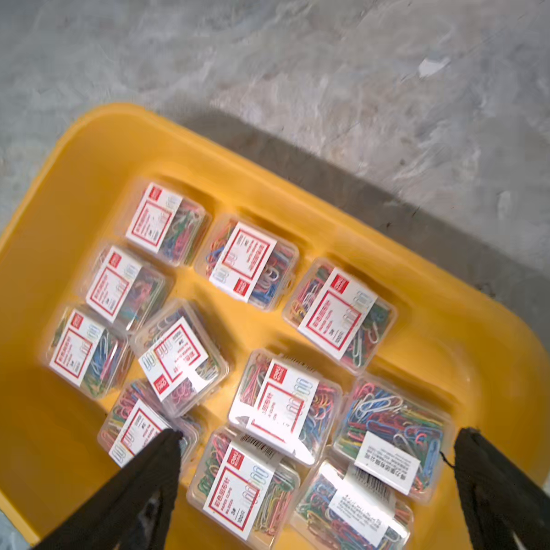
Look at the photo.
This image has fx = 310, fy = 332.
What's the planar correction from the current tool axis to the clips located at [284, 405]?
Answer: 19 mm left, 80 mm down
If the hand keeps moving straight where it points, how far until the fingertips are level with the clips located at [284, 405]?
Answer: 87 mm
